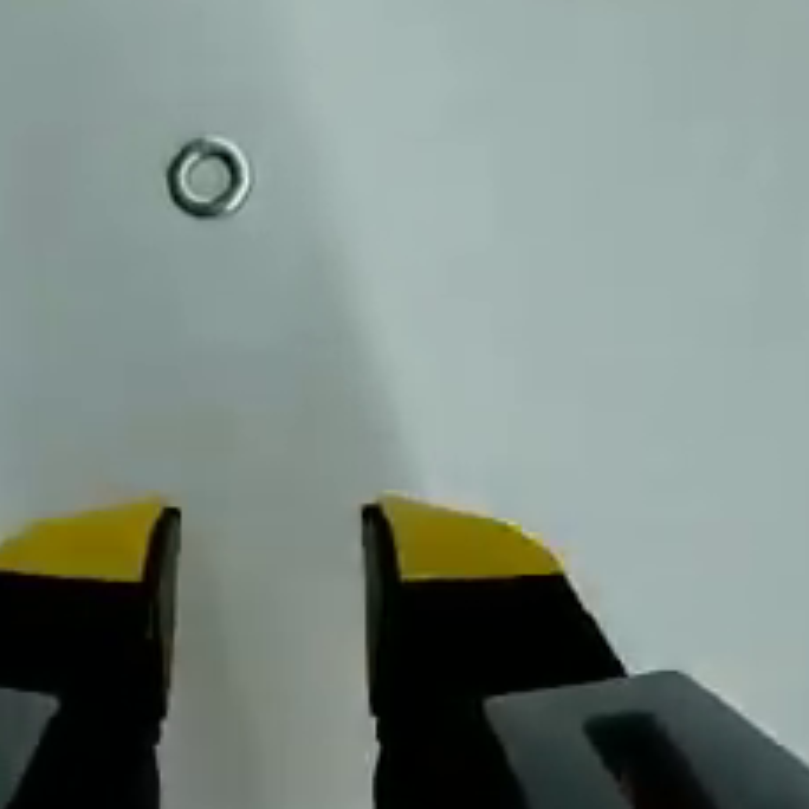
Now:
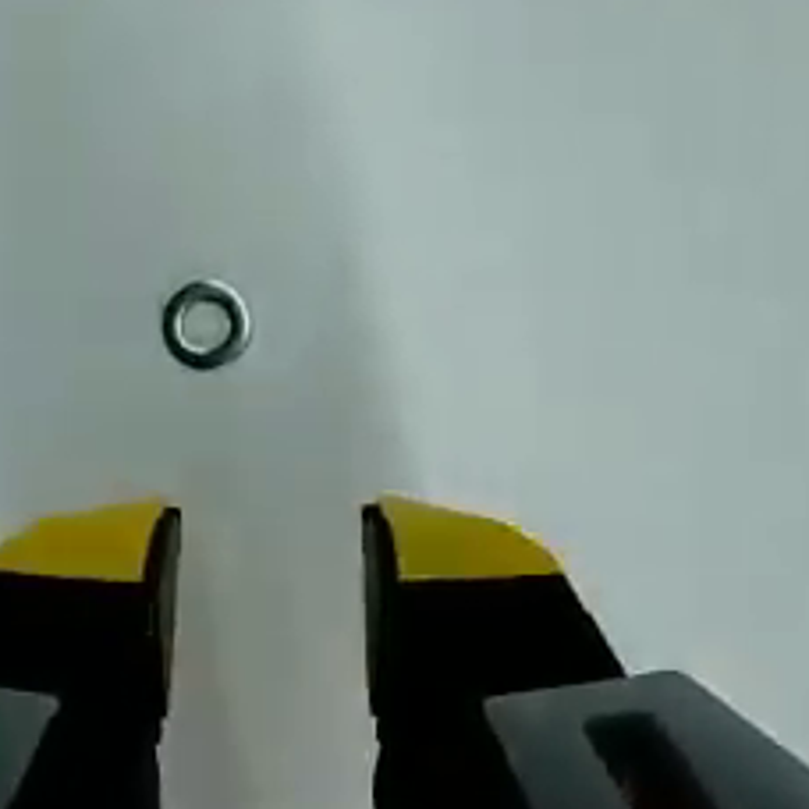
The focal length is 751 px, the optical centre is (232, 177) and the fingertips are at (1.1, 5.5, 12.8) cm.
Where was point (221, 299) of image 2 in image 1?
[221, 154]
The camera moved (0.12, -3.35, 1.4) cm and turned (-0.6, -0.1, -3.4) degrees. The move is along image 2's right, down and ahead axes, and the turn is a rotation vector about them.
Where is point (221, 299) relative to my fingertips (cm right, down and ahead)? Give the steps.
In image 1: (221, 154)
Lens distortion: small
Corrected for the turn = (221, 154) rotated by (0.6, 0.1, 3.4) degrees = (224, 146)
Disparity in y = 146 − 299 = -153 px
Pixels from centre = 146 − 177 = -31 px
Depth = (focal length × move down − pixels from centre × move ahead) ÷ disparity = (751 × (-3.35) − (-31) × 1.4) ÷ (-153) = (-2515.85 − (-43.4)) ÷ (-153) = -2472.45 ÷ (-153) = 16.2 cm
Right of the camera = (x − centre x) × depth ÷ focal length = (221 − 232) × 16.2 ÷ 751 = -0.2 cm
Down from the camera = (y − centre y) × depth ÷ focal length = (299 − 177) × 16.2 ÷ 751 = 2.6 cm
Offset = (right, down, depth) − fingertips = (-0.2, 2.6, 16.2) − (1.1, 5.5, 12.8) = (-1.3, -2.9, 3.4) cm
If I closed now, would that point be between the fingertips? no
